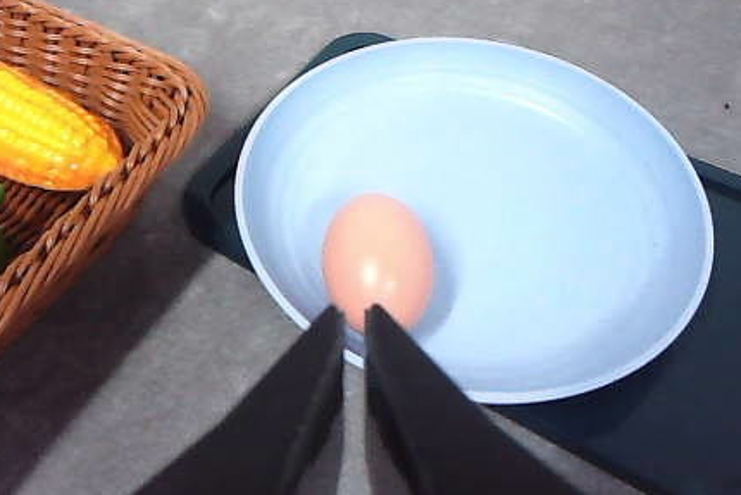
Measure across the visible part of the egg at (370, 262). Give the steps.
Actual size ≈ 4.1 cm
Edge pixels: (322, 266), (430, 258)
Apparent size = √((430 - 322)² + (266 - 258)²) = 108 px
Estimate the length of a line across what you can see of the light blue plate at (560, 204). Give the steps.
Actual size ≈ 19.4 cm
Edge pixels: (258, 120), (697, 305)
Apparent size = √((697 - 258)² + (305 - 120)²) = 476 px
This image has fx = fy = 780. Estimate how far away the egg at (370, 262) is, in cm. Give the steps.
Depth = focal length × actual size / apparent size = 780 × 4.1 / 108 = 29.6 cm
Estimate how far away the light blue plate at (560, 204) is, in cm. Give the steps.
Depth = focal length × actual size / apparent size = 780 × 19.4 / 476 = 31.8 cm
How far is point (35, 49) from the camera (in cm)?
36.4
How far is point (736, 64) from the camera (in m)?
0.436
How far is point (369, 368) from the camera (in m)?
0.102
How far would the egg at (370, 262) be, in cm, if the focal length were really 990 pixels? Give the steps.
Depth = focal length × actual size / apparent size = 990 × 4.1 / 108 = 37.6 cm
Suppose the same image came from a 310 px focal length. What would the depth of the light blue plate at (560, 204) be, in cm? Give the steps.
Depth = focal length × actual size / apparent size = 310 × 19.4 / 476 = 12.6 cm
